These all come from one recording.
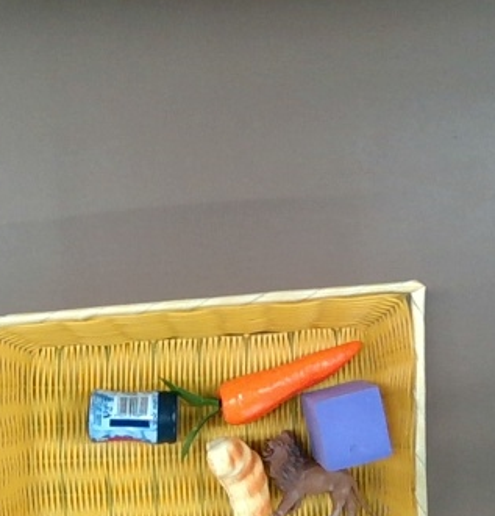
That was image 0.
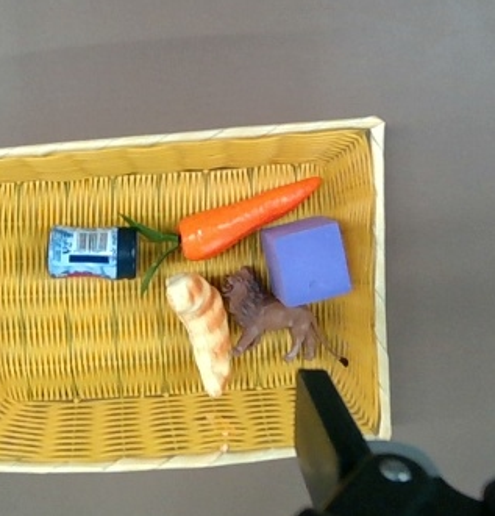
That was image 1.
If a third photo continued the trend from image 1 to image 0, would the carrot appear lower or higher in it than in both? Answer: lower
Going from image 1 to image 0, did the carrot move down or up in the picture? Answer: down
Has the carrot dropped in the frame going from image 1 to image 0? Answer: yes
